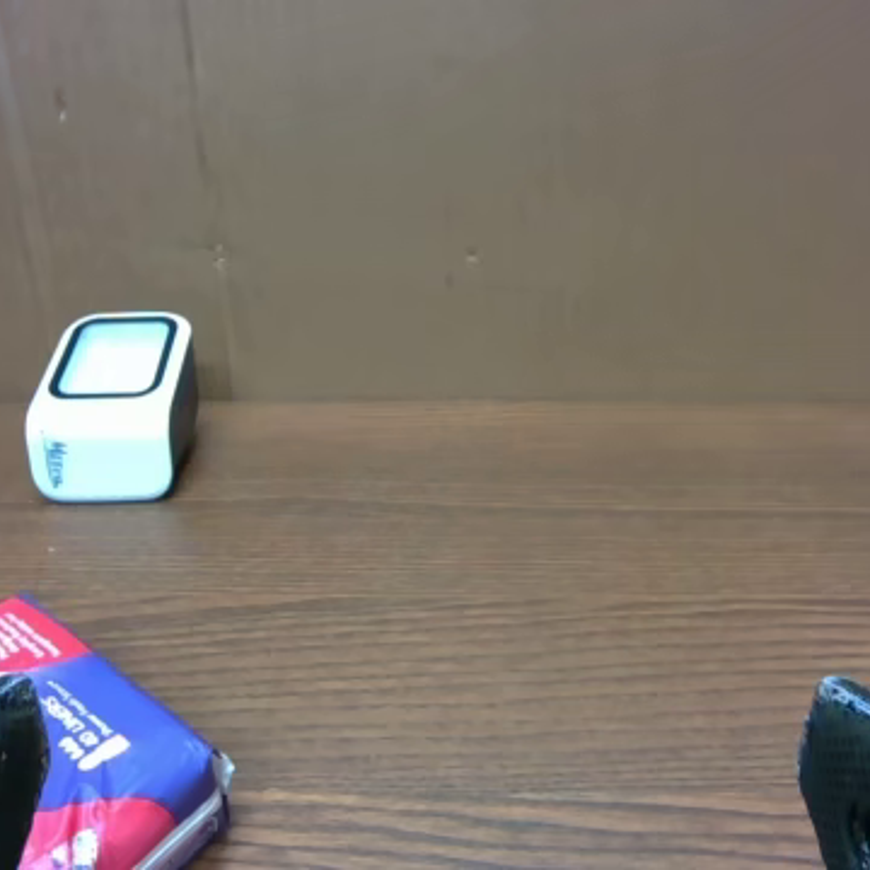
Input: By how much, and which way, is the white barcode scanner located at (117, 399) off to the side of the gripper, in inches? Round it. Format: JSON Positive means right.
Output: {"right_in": -8}
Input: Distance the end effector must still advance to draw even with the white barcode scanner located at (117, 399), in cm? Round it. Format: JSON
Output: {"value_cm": 38}
